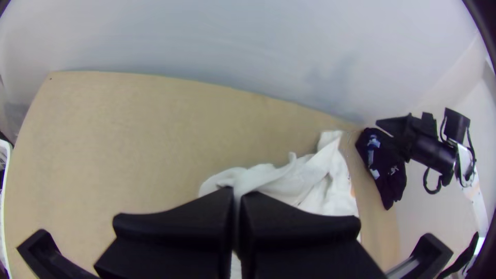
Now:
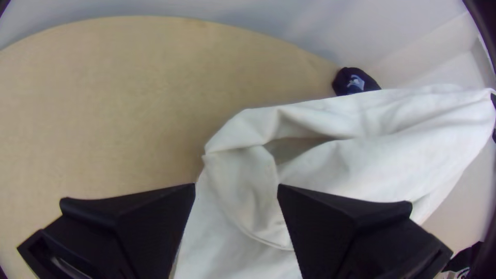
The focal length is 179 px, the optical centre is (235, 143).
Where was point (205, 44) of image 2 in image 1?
[268, 117]
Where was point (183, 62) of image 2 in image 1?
[255, 130]
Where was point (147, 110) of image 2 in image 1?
[235, 160]
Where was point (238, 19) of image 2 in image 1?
[287, 94]
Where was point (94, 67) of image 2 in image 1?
[194, 123]
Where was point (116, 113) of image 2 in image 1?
[214, 159]
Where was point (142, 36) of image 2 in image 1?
[226, 105]
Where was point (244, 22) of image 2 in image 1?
[291, 97]
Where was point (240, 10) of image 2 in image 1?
[290, 87]
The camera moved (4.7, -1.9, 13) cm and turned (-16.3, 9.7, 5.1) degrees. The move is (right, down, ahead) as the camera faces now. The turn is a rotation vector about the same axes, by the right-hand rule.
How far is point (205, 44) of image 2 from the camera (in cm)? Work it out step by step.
Same point in image 1: (268, 117)
Lens distortion: too large to triangulate
Depth by eye ≈ 25.7 cm
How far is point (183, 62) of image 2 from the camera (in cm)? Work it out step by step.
Same point in image 1: (255, 130)
Lens distortion: too large to triangulate
Depth by eye ≈ 23.0 cm
